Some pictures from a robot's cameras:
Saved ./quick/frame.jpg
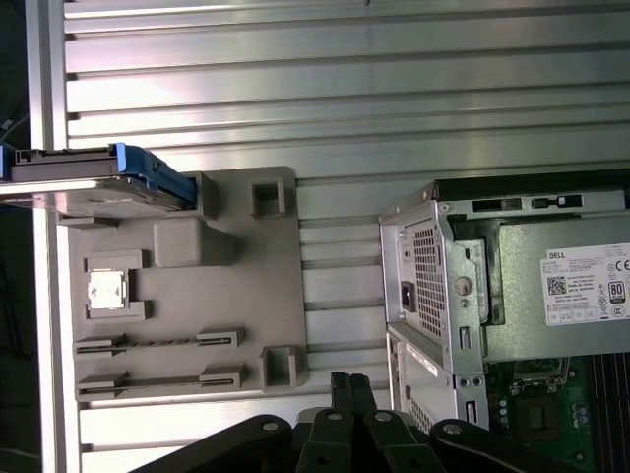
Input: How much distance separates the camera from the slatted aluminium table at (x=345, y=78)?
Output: ~38.0 cm.
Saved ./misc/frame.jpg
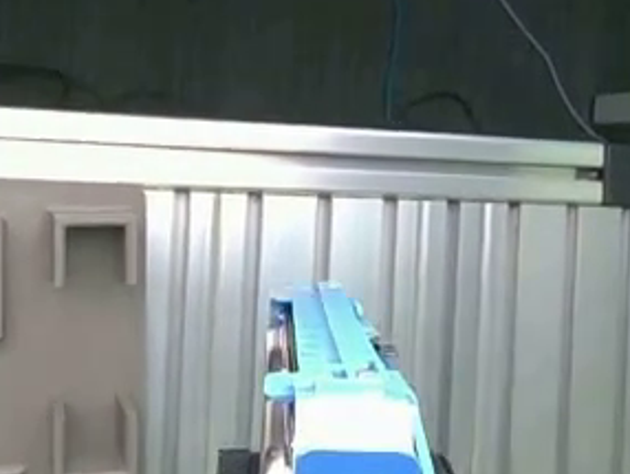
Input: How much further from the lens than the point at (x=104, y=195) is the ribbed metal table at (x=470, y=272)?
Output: ~7.1 cm.
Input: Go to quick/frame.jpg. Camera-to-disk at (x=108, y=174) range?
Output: ~22.0 cm.
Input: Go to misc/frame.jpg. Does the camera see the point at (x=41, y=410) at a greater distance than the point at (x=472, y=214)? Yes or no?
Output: No.
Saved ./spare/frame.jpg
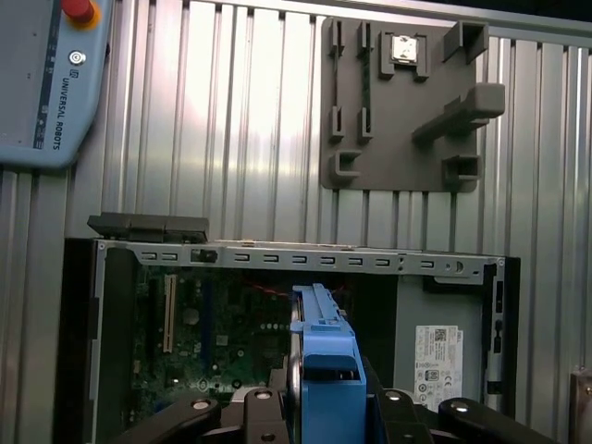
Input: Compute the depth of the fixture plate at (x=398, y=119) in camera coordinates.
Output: ~46.6 cm.
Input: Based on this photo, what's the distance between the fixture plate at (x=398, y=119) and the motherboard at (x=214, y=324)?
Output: ~34.0 cm.
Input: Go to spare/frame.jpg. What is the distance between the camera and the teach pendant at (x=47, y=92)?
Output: ~39.8 cm.
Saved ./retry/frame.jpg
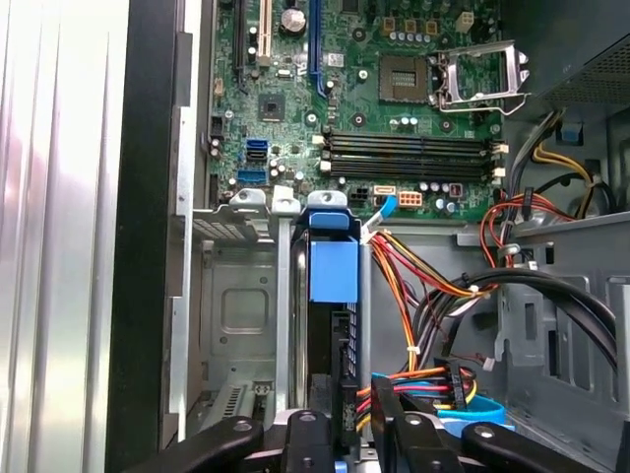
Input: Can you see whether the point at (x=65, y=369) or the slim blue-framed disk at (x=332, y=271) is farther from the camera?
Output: The point at (x=65, y=369).
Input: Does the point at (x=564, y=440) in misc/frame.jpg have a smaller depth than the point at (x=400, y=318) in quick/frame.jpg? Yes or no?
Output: No.
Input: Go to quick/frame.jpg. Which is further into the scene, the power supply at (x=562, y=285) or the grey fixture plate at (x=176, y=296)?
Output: The grey fixture plate.
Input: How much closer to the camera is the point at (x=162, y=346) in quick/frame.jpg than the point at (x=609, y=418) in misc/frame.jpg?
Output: 18.6 cm.
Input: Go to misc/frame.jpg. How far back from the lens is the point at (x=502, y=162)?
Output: ~50.6 cm.
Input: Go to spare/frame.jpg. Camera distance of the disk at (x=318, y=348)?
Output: ~12.1 cm.
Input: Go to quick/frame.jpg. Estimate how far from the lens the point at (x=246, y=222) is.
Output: ~36.7 cm.
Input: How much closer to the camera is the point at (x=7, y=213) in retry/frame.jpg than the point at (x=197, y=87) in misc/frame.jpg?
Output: 90.9 cm.
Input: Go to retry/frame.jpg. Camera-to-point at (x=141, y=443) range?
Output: ~14.3 cm.
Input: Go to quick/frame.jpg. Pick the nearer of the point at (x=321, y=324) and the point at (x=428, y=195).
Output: The point at (x=428, y=195).
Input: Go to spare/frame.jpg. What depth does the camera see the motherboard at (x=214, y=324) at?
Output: ~42.8 cm.
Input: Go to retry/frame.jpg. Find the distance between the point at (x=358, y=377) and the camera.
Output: ~17.4 cm.
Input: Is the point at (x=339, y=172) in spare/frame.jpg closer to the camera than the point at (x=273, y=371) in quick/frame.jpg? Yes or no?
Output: No.
